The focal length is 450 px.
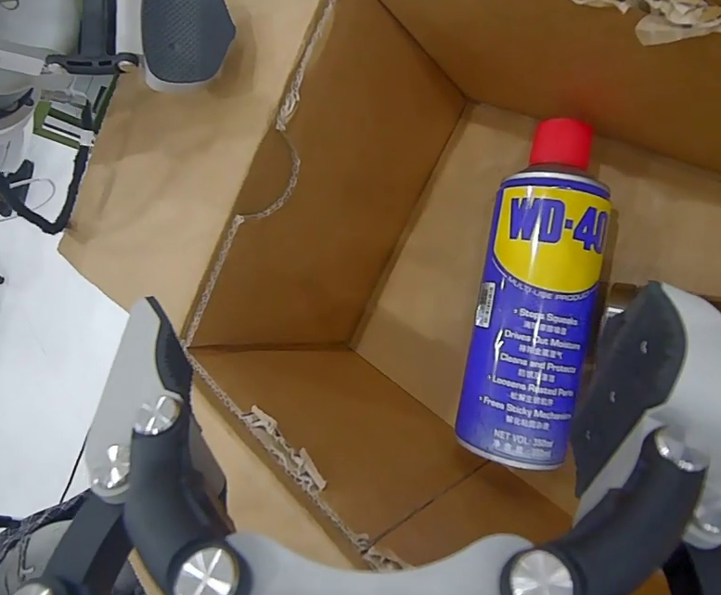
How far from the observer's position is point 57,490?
1.869 metres

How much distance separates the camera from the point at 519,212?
8.90 inches

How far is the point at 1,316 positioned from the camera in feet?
7.932

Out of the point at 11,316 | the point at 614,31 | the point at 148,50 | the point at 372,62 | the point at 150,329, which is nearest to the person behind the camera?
the point at 150,329

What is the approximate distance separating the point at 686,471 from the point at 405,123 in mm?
262

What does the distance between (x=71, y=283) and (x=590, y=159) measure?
7.430 ft

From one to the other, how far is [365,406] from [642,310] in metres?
0.221

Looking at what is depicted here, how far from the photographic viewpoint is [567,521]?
0.860ft

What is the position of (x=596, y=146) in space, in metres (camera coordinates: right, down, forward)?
(0.150, -0.097, 0.268)

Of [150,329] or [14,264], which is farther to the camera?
[14,264]

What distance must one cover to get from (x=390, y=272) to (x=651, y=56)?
0.751 feet

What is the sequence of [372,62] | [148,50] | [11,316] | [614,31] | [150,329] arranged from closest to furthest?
[150,329] → [614,31] → [148,50] → [372,62] → [11,316]

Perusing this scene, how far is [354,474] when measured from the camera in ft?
0.706

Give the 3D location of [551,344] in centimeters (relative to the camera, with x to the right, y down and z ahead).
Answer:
(9.6, 2.5, 22.1)

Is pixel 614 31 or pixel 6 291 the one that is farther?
pixel 6 291

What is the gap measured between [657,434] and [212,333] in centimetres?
23.4

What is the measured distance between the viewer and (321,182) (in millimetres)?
262

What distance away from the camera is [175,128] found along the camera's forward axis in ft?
0.819

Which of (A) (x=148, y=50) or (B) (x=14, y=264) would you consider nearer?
(A) (x=148, y=50)

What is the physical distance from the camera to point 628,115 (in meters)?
0.217

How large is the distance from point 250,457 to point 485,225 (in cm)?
21.2

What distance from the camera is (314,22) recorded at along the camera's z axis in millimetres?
213

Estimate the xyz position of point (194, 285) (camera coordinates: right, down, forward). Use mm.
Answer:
(-91, -6, 247)
